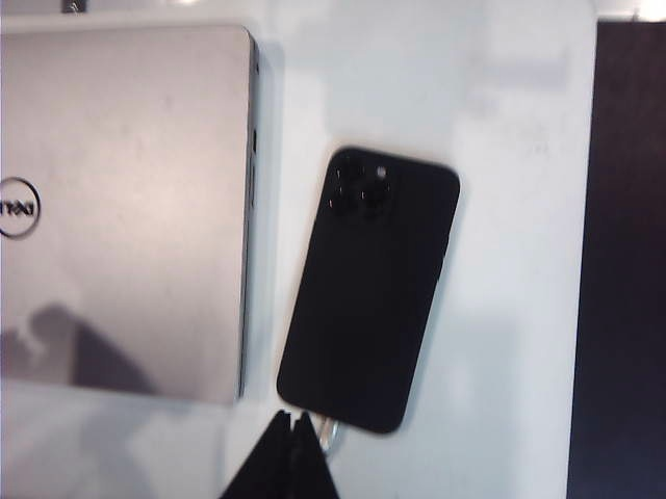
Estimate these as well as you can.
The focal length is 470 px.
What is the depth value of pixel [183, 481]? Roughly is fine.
Approx. 32 cm
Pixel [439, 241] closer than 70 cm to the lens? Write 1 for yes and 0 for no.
1
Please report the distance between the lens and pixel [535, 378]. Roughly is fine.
Approx. 28 cm
